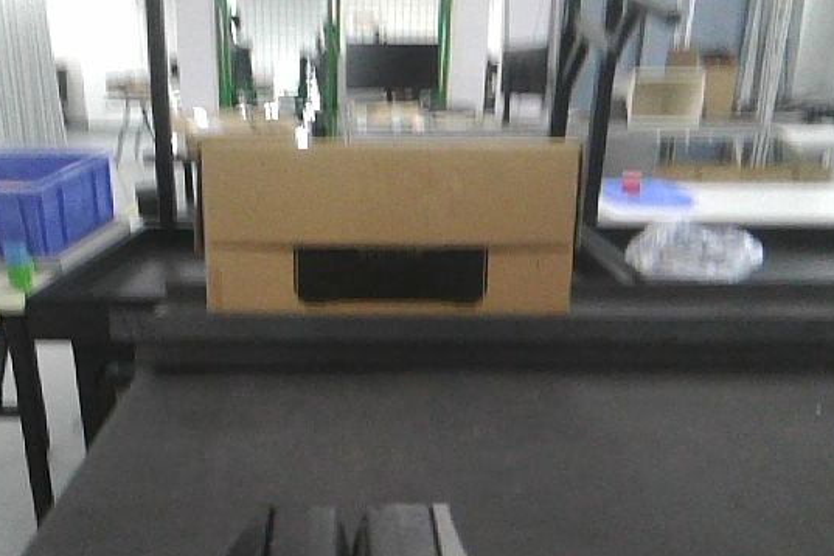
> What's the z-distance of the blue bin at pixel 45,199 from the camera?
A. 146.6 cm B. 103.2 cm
A.
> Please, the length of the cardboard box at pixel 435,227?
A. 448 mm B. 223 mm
A.
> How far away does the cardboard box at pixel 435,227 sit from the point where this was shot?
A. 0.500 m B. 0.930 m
B.
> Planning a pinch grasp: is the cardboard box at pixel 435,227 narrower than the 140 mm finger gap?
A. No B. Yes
A.
